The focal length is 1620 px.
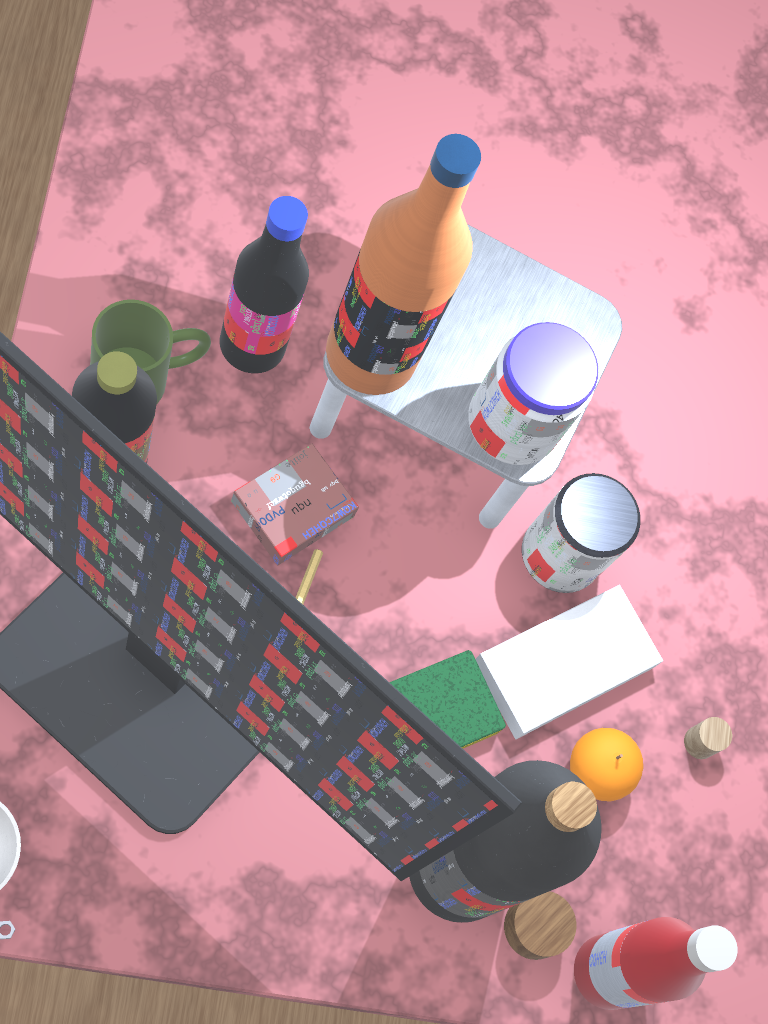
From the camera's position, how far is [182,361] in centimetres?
140.2

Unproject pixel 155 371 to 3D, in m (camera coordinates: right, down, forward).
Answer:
(-0.188, -0.116, 1.334)

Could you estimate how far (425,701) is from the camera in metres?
1.343

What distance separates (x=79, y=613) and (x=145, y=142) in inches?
18.05

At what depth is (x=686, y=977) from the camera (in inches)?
45.42

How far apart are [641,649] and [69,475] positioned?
570 mm

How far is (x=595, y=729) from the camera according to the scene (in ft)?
4.443

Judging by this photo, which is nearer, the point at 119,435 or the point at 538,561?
the point at 119,435

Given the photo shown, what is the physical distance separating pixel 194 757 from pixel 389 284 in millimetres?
424

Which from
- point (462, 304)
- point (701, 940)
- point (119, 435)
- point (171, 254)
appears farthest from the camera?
point (171, 254)

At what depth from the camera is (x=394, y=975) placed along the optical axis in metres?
1.289

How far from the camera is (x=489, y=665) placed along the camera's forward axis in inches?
53.61

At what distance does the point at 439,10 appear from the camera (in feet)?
5.285

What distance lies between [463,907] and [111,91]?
80.8cm

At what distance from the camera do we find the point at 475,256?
53.89 inches

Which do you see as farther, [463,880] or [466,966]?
[466,966]

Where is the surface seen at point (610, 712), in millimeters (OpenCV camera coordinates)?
(196, 173, 1398)

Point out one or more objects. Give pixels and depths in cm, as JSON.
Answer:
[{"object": "cylinder", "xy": [540, 926], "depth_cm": 129.1}]
